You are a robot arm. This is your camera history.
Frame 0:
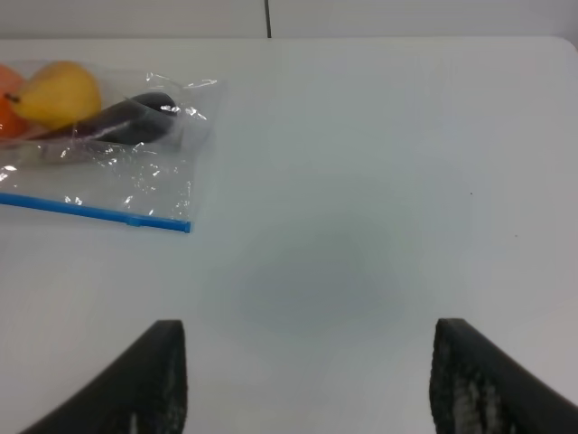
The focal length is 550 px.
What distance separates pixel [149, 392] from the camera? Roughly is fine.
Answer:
Looks like 95 mm.
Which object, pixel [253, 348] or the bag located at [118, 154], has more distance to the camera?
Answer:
That's the bag located at [118, 154].
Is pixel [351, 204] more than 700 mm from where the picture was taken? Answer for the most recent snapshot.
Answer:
No.
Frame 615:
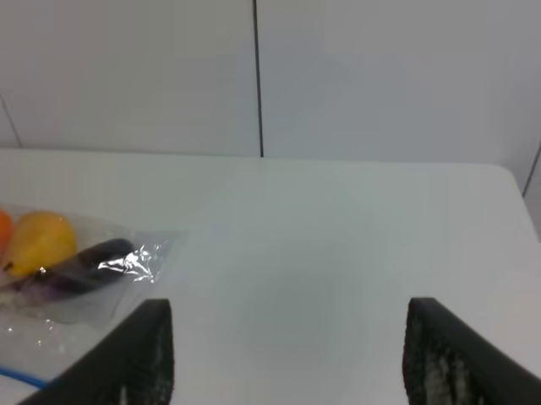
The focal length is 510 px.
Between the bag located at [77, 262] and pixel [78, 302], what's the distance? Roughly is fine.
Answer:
Around 56 mm, point to point.
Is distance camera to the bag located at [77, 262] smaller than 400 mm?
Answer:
No.
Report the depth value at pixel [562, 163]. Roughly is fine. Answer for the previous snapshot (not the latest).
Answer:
Somewhere near 523 mm.
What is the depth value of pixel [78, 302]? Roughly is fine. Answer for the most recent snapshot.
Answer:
About 569 mm.
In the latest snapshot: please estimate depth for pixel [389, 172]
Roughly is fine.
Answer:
Close to 742 mm.
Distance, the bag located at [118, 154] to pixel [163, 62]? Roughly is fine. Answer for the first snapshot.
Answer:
169 mm
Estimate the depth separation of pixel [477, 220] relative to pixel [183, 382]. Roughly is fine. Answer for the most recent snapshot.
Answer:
Estimated 166 mm.
